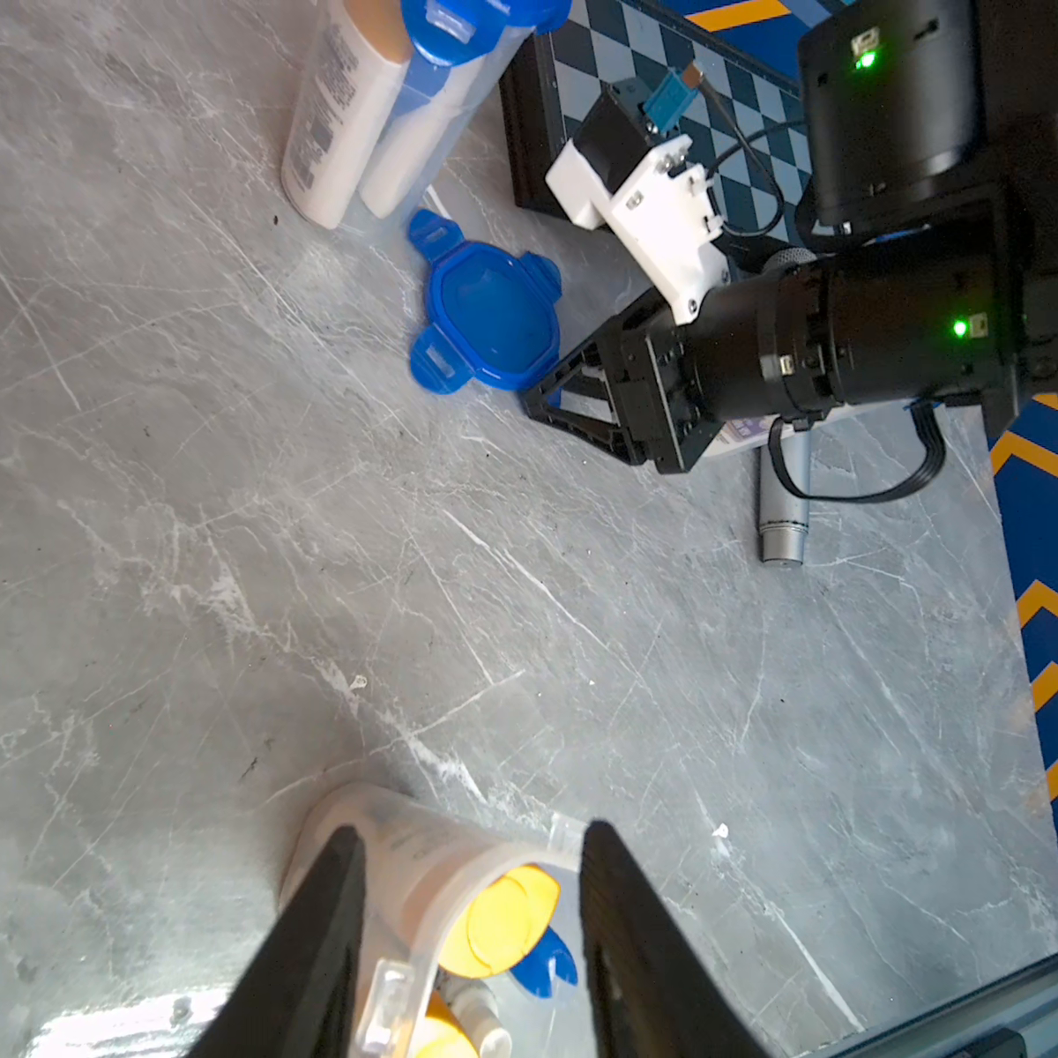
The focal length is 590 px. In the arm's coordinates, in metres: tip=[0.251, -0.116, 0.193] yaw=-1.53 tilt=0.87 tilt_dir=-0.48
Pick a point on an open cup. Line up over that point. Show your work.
Open cup: pixel (420, 868)
Going straight down, the gripper lands at: (259, 751)
Error right in the picture ≈ 0.021 m
Error up in the picture ≈ -0.019 m
Picture right, in the arm's axes = (cos(yaw), sin(yaw)) = (cos(-1.53), sin(-1.53)) = (0.041, -0.999)
Picture up, in the arm's axes = (-sin(yaw), cos(yaw)) = (0.999, 0.041)
Move = error right · picture right + error up · picture up = 0.021 · (0.041, -0.999) + (-0.019) · (0.999, 0.041) = (-0.018, -0.022) m
Goal = tip + move = (0.251, -0.116) + (-0.018, -0.022) = (0.233, -0.138) m
Length of the move = √((-0.018)² + (-0.022)²) = 0.028 m
Lined up to begin with (within 0.02 m)? 0.028 ≥ 0.02, so no
